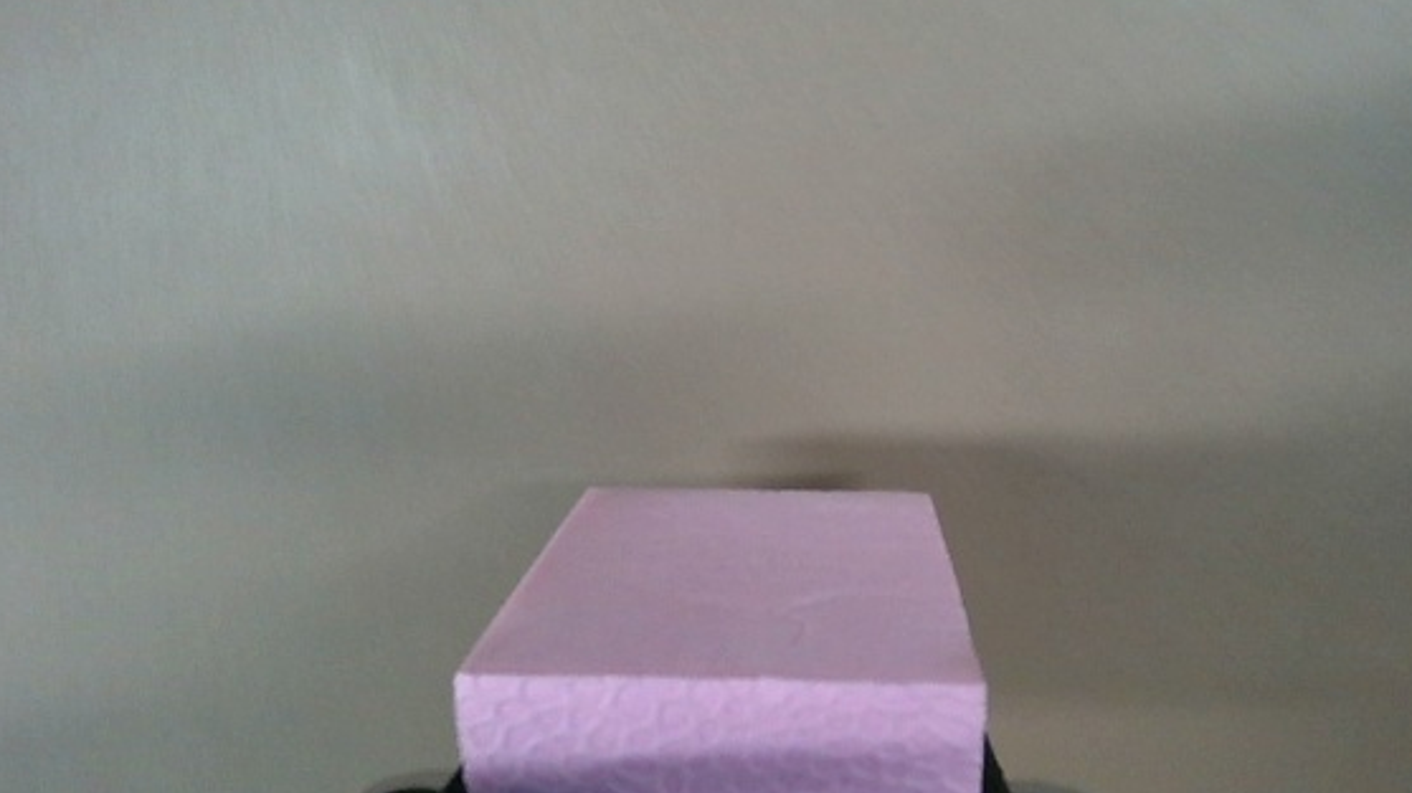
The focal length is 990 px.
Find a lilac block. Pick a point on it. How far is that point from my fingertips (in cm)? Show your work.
Where the fingertips would meet: pixel (747, 754), depth ≈ 16.4 cm
Lilac block: pixel (726, 695), depth ≈ 10.7 cm
Forward = object depth − fingertip depth = 10.7 − 16.4 = -5.7 cm
Right of the fingertips ≈ 0.1 cm
Down from the fingertips ≈ -2.8 cm
Straight-line distance = √(forward² + right² + down²) = √((-5.7)² + 0.1² + (-2.8)²) = 6.4 cm
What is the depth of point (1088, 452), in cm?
20.7
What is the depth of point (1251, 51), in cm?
18.6
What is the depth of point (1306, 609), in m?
0.211
